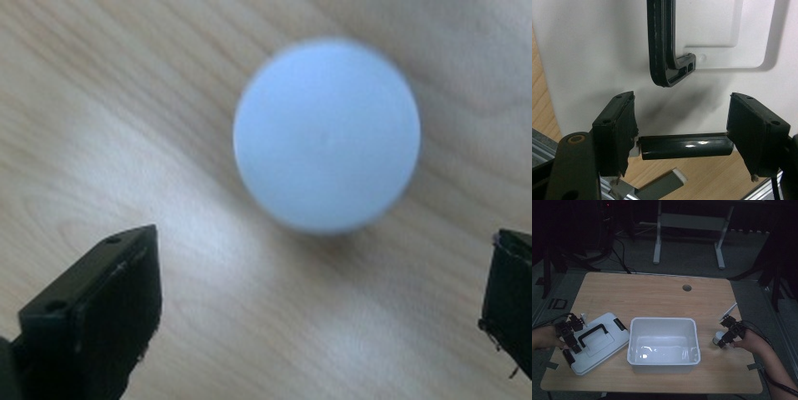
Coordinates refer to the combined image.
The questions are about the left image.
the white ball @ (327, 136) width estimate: 1.6 inches
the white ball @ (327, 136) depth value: 3.5 inches
